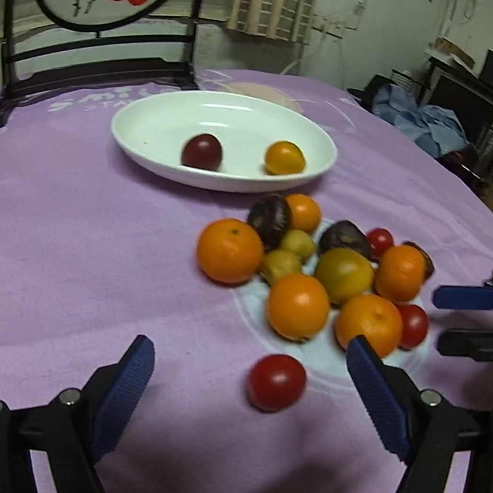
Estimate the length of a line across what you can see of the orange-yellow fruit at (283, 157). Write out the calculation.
Real size ≈ 3.7 cm
Endpoints: (265, 159), (304, 156)
Size in the image = √((304 - 265)² + (159 - 156)²) = 39 px
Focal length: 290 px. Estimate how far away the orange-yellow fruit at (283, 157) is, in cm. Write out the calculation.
Distance = focal length · real size / size in the image = 290 · 3.7 / 39 = 27.5 cm
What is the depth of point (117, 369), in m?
0.085
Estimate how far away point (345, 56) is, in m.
1.133
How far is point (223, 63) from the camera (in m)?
0.994
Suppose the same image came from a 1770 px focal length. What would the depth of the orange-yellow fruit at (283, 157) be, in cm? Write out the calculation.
Distance = focal length · real size / size in the image = 1770 · 3.7 / 39 = 167.9 cm
